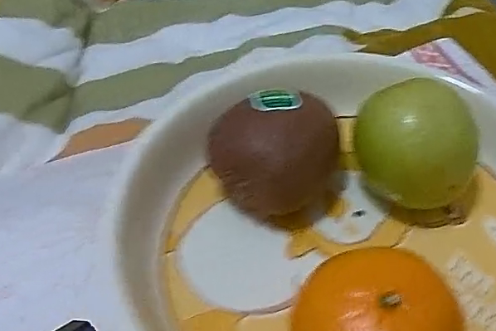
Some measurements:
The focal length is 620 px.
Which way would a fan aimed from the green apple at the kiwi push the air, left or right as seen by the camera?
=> left
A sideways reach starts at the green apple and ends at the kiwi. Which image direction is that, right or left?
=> left
